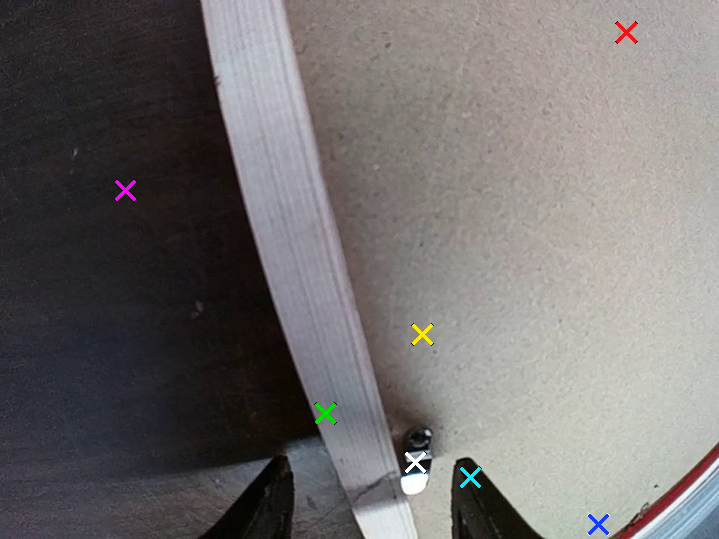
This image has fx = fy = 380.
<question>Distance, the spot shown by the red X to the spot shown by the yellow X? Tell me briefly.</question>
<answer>12.0 centimeters</answer>
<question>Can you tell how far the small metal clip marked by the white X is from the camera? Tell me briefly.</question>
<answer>10.3 centimeters.</answer>
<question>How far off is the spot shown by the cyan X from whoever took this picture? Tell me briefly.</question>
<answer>The spot shown by the cyan X sits about 7.9 centimeters away.</answer>
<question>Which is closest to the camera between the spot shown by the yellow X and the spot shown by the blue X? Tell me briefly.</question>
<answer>The spot shown by the yellow X is closest.</answer>
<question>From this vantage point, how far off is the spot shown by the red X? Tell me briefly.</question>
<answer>It's roughly 8.6 centimeters from the lens.</answer>
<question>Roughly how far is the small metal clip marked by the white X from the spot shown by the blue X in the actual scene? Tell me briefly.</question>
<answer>Just about 15.2 centimeters.</answer>
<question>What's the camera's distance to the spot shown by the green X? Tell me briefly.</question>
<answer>Depth: 7.8 centimeters.</answer>
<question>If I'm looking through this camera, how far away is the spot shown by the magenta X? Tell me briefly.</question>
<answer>I'd estimate 7.3 centimeters.</answer>
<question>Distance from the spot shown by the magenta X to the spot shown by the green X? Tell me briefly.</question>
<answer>Just about 6.8 centimeters.</answer>
